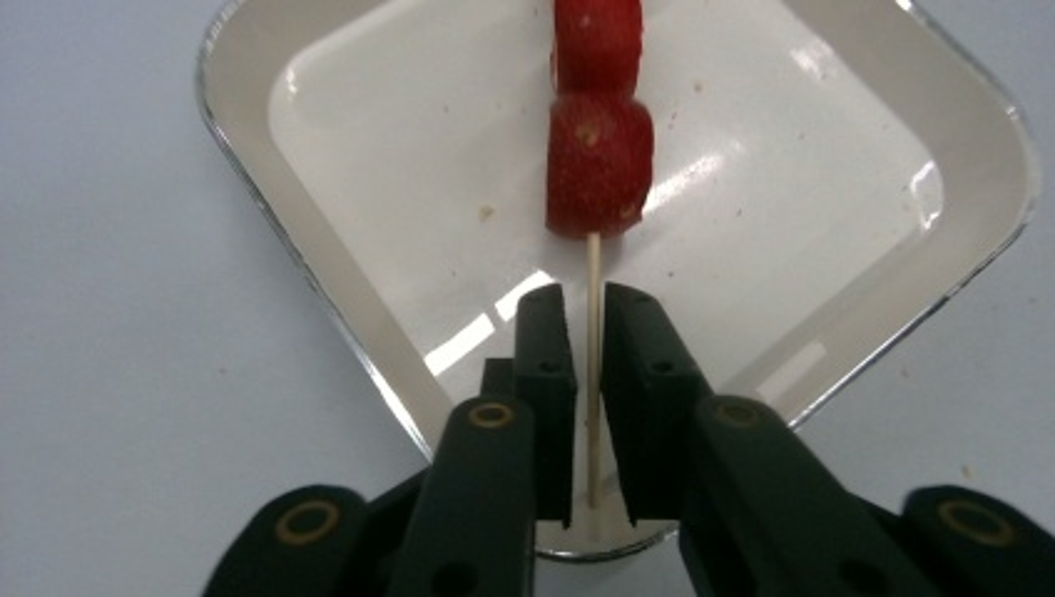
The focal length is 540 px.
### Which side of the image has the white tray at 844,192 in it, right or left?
right

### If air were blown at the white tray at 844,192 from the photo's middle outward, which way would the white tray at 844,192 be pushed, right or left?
right

